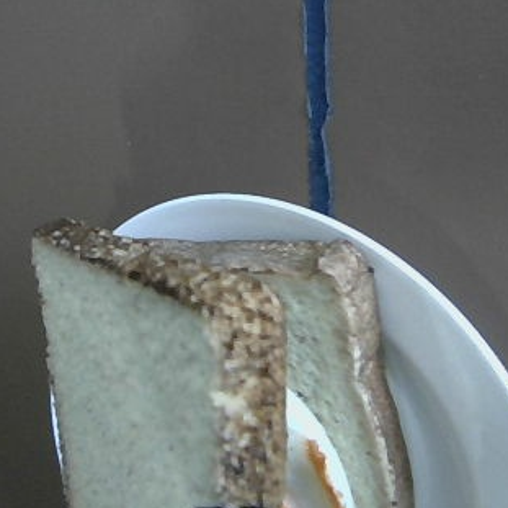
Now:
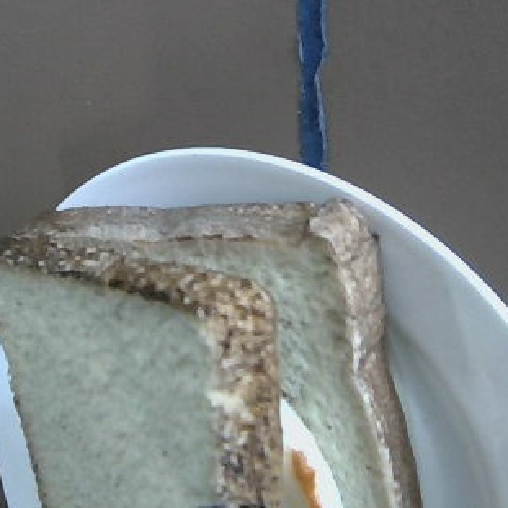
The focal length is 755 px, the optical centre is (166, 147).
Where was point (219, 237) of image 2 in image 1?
[245, 270]
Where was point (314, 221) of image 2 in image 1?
[322, 260]
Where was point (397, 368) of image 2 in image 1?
[391, 373]
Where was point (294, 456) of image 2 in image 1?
[308, 444]
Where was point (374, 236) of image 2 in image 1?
[370, 269]
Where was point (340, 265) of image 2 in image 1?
[343, 295]
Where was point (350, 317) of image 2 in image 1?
[351, 335]
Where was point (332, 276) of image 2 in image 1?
[336, 303]
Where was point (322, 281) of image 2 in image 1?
[329, 307]
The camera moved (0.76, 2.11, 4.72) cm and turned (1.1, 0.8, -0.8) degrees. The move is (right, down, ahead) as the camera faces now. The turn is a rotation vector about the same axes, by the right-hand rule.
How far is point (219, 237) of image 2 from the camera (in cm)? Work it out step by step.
In image 1: (245, 270)
Lens distortion: small
With the camera's turn undone = (245, 270) rotated by (-1.1, -0.8, 0.8) degrees = (233, 286)
Parallax in y = 286 - 237 = 49 px
Pixels from centre = 286 - 147 = 139 px
Depth = (focal length * move down - pixels from centre * move ahead) / parallax = (755 * 2.11 - 139 * 4.72) / 49 = (1593.05 - 656.08) / 49 = 936.97 / 49 = 19.1 cm
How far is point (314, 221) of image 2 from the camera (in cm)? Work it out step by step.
In image 1: (322, 260)
Lens distortion: small
With the camera's turn undone = (322, 260) rotated by (-1.1, -0.8, 0.8) degrees = (310, 277)
Parallax in y = 277 - 221 = 56 px
Pixels from centre = 277 - 147 = 130 px
Depth = (focal length * move down - pixels from centre * move ahead) / parallax = (755 * 2.11 - 130 * 4.72) / 56 = (1593.05 - 613.6) / 56 = 979.45 / 56 = 17.5 cm
